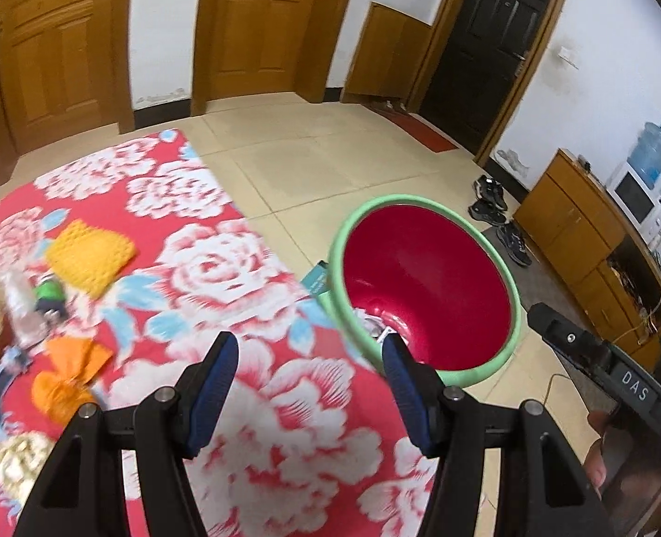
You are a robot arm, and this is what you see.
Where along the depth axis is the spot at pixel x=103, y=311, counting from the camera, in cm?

About 16.6 cm from the camera.

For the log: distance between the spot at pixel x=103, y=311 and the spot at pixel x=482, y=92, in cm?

roughly 262.2 cm

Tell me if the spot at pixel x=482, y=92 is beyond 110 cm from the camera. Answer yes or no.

Yes.

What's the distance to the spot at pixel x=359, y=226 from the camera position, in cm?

Approximately 34.4 cm.

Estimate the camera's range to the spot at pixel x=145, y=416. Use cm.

That's 6.0 cm.

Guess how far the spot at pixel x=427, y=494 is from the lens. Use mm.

Roughly 145 mm from the viewpoint.

